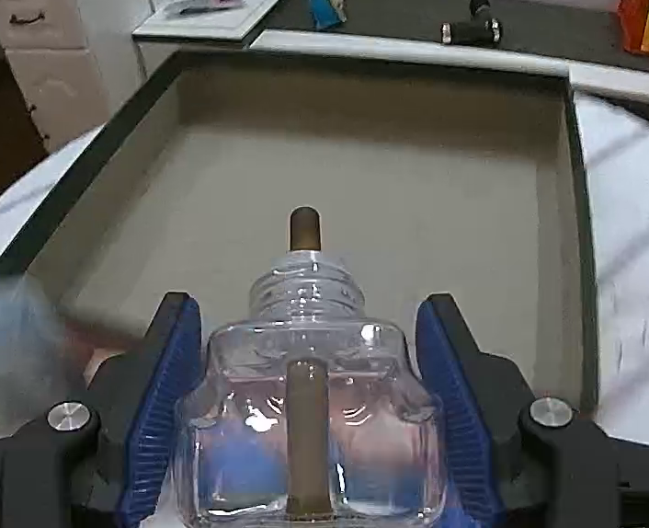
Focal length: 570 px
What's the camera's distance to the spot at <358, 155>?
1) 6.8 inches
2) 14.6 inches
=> 2
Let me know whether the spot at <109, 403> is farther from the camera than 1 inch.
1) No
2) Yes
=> 2
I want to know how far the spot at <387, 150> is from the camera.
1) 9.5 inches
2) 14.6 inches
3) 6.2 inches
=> 2
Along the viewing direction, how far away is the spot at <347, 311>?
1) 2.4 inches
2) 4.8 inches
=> 2
